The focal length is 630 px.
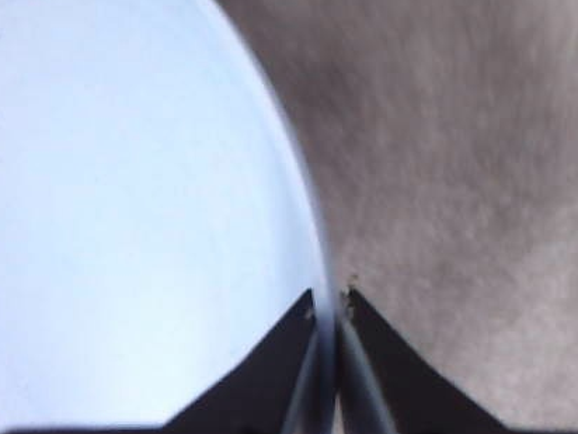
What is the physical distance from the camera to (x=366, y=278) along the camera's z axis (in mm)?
223

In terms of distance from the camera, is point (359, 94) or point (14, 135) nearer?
point (14, 135)

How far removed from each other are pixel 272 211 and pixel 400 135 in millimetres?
87

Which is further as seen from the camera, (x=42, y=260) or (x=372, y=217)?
(x=372, y=217)

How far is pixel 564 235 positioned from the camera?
0.196 metres

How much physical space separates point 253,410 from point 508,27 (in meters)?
0.165

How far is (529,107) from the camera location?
0.199 metres

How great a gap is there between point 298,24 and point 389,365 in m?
0.166

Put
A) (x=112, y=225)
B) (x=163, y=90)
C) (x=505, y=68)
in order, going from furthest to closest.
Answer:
(x=505, y=68) > (x=112, y=225) > (x=163, y=90)

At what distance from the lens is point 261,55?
0.786 ft

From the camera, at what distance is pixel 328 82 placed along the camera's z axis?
22.8cm

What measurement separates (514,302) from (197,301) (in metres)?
0.103

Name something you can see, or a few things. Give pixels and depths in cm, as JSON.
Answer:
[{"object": "plate", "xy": [83, 187], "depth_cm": 18.1}]

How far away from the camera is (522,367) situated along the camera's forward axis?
0.202 meters

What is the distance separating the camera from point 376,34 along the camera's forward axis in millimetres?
220

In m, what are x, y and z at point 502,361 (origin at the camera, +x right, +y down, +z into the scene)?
(0.069, 0.047, 0.204)

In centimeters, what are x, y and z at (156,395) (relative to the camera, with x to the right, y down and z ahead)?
(-3.6, 4.8, 17.8)

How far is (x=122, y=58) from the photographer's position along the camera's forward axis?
161mm
